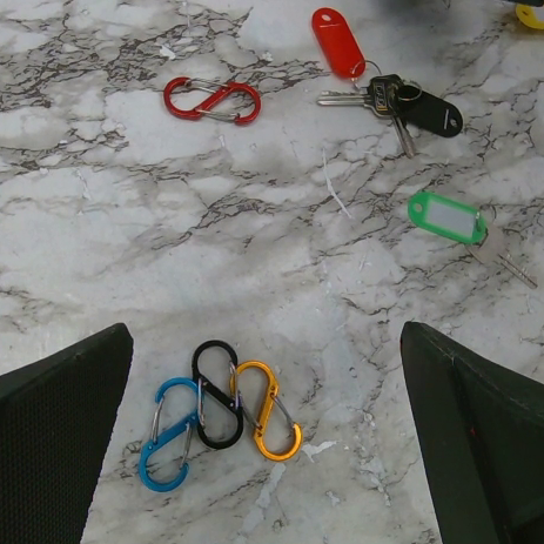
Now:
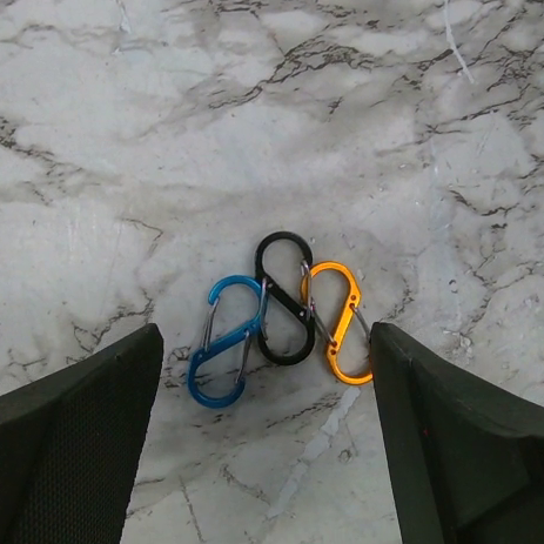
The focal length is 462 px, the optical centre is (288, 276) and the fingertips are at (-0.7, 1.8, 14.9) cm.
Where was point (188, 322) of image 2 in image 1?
[139, 420]
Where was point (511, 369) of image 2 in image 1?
[408, 436]
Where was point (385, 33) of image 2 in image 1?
[282, 187]
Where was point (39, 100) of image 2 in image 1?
[18, 252]
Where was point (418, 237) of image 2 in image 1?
[321, 336]
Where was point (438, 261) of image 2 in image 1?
[339, 353]
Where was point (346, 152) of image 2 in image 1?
[259, 275]
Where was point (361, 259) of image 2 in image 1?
[277, 356]
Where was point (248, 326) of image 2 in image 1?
[188, 418]
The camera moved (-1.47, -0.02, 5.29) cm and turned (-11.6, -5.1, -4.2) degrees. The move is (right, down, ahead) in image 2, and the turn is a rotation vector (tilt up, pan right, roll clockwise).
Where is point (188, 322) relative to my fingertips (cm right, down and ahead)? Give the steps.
In image 1: (139, 420)
Lens distortion: small
With the camera's turn undone = (139, 420) rotated by (11.6, 5.1, 4.2) degrees = (182, 311)
Shift in y = 311 - 322 = -11 px
Pixels from centre = 311 - 276 = 35 px
Depth = (focal length * move down - pixels from centre * move ahead) / shift = (462 * (-0.02) - 35 * 5.29) / (-11) = (-9.24 - 185.15) / (-11) = -194.39 / (-11) = 17.7 cm
Right of the camera = (x - centre x) * depth / focal length = (188 - 288) * 17.7 / 462 = -3.8 cm
Down from the camera = (y - centre y) * depth / focal length = (322 - 276) * 17.7 / 462 = 1.8 cm
From the fingertips = (right, down, depth) - fingertips = (-3.8, 1.8, 17.7) - (-0.7, 1.8, 14.9) = (-3.1, 0.0, 2.8) cm
Would the fingertips close on that exact spot? no
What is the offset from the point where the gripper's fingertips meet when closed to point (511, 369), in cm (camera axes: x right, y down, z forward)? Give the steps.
In image 1: (408, 436)
Lens distortion: small
With the camera's turn undone = (408, 436) rotated by (11.6, 5.1, 4.2) degrees = (437, 349)
Shift in x = 437 - 511 = -74 px
Pixels from centre = 437 - 288 = 149 px
Depth = (focal length * move right - pixels from centre * move ahead) / shift = (462 * (-1.47) - 149 * 5.29) / (-74) = (-679.14 - 788.21) / (-74) = -1467.35 / (-74) = 19.8 cm
Right of the camera = (x - centre x) * depth / focal length = (511 - 288) * 19.8 / 462 = 9.6 cm
Down from the camera = (y - centre y) * depth / focal length = (369 - 276) * 19.8 / 462 = 4.0 cm
From the fingertips = (right, down, depth) - fingertips = (9.6, 4.0, 19.8) - (-0.7, 1.8, 14.9) = (10.3, 2.2, 4.9) cm
Would the fingertips close on that exact spot? no
